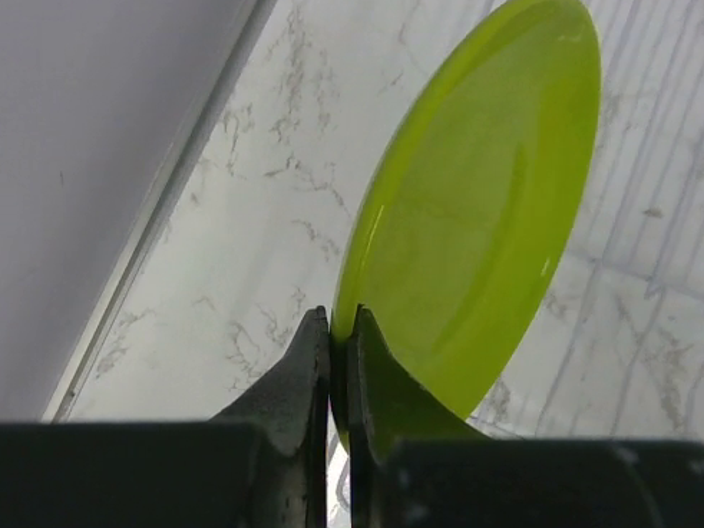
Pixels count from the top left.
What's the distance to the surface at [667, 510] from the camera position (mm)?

31 mm.

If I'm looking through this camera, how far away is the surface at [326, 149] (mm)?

380 mm.

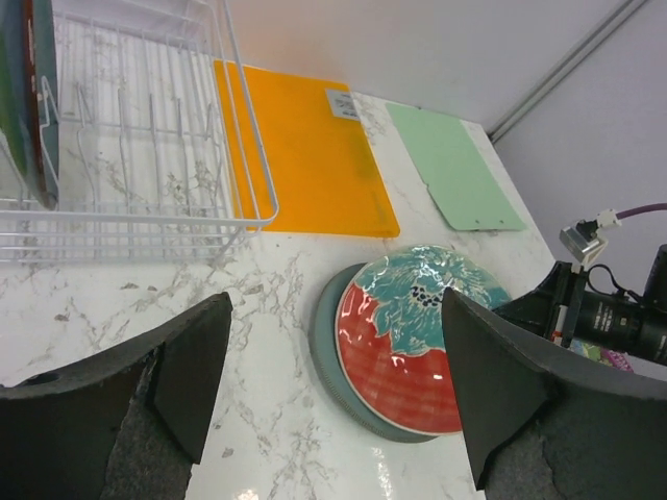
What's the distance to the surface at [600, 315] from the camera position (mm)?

400 mm.

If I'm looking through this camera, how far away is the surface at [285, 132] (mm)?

616 mm.

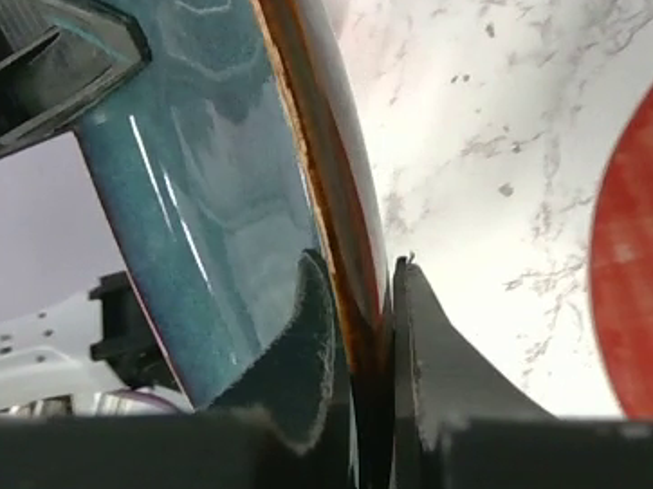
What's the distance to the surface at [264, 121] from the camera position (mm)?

177 mm.

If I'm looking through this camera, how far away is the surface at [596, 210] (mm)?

296 mm.

